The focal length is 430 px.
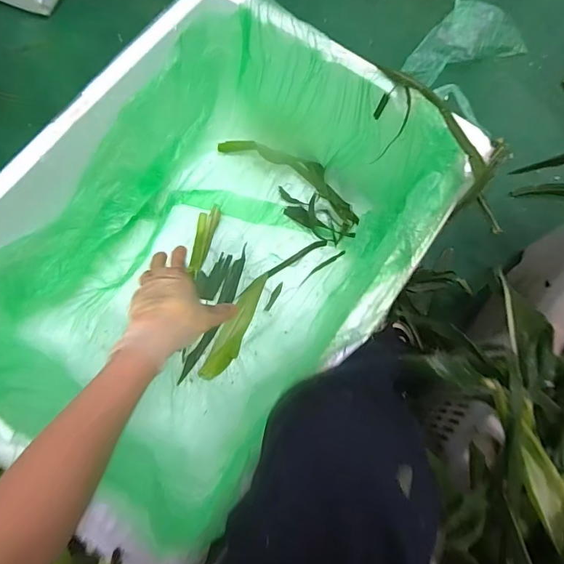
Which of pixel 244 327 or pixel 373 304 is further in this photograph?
pixel 244 327

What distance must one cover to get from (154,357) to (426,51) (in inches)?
32.85

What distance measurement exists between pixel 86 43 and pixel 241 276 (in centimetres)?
62.2

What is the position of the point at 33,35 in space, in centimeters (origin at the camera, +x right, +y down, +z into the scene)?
(-52.9, -52.7, 85.7)

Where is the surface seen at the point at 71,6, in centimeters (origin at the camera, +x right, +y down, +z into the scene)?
(-45.7, -59.9, 86.9)

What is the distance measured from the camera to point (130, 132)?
1.928ft

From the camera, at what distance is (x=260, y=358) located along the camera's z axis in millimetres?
727

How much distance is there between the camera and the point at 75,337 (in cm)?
71.1

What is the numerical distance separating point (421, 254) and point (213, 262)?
1.264 feet

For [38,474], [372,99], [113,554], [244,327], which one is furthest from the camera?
[244,327]

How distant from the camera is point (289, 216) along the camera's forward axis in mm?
775

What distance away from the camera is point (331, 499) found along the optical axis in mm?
288

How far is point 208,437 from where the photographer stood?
67.1 centimetres

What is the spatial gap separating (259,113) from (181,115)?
144 mm

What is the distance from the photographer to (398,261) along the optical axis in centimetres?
46.2

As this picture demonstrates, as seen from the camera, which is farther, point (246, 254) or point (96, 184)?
point (246, 254)

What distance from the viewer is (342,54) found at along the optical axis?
20.44 inches

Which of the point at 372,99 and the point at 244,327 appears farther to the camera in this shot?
the point at 244,327

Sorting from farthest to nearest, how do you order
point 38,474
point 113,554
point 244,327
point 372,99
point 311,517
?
point 244,327
point 372,99
point 113,554
point 38,474
point 311,517

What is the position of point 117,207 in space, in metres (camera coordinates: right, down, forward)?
(-0.256, -0.119, 0.651)

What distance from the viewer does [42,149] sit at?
49.2 cm

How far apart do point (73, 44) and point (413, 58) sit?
2.385ft

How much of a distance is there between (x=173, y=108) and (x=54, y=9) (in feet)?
1.63
